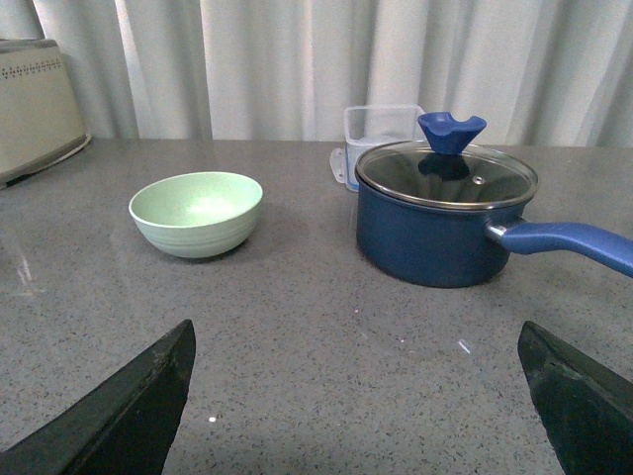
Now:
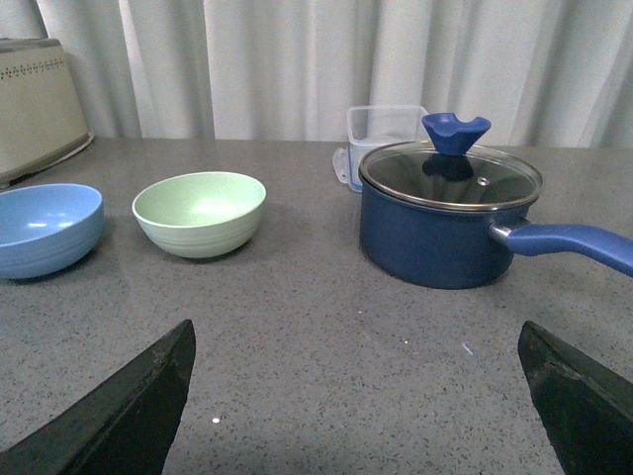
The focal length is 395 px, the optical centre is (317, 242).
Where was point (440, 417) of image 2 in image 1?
[436, 415]
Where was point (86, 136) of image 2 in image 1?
[84, 136]
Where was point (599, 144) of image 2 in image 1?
[596, 143]
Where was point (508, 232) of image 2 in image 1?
[504, 230]
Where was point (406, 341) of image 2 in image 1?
[402, 340]
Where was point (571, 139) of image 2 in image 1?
[567, 138]
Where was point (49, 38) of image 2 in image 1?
[46, 38]
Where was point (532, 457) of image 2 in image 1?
[527, 454]
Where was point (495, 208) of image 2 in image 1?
[490, 207]
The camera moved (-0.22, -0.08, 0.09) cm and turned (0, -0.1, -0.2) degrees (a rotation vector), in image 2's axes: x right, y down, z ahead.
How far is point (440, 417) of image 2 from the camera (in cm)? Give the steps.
In image 1: (436, 415)
Lens distortion: small
Corrected for the turn = (436, 415) rotated by (0, 0.1, 0.2) degrees = (436, 416)
Disparity in x = 436 - 440 = -4 px, too small to triangulate
Depth by eye ≈ 25.0 cm
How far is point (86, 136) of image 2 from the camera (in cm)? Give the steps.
In image 1: (84, 136)
Lens distortion: small
Corrected for the turn = (84, 136) rotated by (0, 0.1, 0.2) degrees = (85, 135)
Disparity in x = 85 - 86 = -1 px, too small to triangulate
Depth by eye ≈ 74.1 cm
